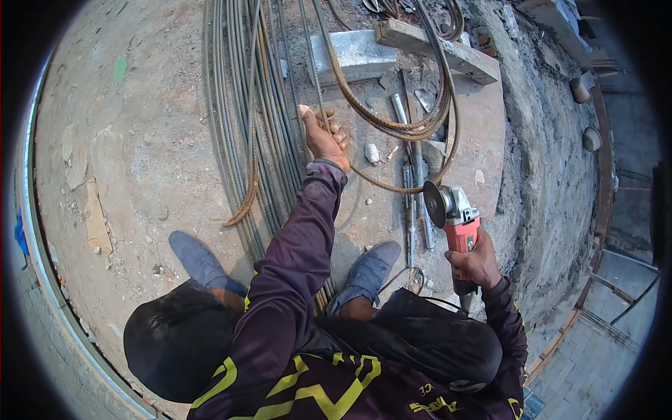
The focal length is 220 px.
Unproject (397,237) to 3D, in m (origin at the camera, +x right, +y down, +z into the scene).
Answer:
(0.175, 0.066, 0.624)

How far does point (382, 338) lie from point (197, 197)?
52.5 cm

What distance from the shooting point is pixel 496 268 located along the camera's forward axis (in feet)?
0.995

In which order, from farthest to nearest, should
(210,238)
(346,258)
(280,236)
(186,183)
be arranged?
(346,258) > (210,238) > (186,183) > (280,236)

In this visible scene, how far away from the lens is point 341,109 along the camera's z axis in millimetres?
491

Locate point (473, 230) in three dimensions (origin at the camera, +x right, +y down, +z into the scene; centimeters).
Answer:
(23.8, 2.5, 32.7)

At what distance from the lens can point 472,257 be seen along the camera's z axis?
0.316 metres

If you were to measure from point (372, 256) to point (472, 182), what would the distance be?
364mm

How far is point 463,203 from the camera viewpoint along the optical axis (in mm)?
319

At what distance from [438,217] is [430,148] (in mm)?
288

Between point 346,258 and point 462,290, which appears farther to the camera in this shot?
point 346,258

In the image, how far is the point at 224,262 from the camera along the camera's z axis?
0.507m

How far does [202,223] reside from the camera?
475 mm

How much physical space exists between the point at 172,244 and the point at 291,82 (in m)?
0.500

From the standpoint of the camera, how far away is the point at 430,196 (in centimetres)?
35.1

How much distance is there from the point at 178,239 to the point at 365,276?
498 millimetres

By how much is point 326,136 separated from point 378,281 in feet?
1.368

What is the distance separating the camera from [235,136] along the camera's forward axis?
44.2 cm

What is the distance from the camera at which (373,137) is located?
1.751 feet

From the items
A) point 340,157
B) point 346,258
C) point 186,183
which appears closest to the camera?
point 340,157

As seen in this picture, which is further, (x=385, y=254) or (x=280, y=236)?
(x=385, y=254)

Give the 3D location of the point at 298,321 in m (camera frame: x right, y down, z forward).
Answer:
(-0.057, 0.150, 0.275)

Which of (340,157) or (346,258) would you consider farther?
(346,258)
